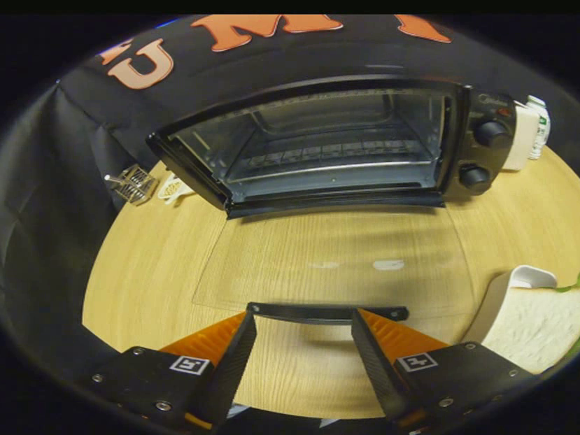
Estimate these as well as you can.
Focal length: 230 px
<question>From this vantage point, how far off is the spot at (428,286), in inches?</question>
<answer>7.6</answer>
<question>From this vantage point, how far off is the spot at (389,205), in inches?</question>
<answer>10.7</answer>
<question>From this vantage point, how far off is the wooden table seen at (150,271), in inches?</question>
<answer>14.4</answer>
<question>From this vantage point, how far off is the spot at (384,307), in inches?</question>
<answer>7.0</answer>
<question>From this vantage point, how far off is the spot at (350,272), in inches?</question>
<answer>9.2</answer>
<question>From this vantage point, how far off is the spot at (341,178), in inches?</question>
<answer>11.1</answer>
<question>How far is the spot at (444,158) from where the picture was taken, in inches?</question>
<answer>7.2</answer>
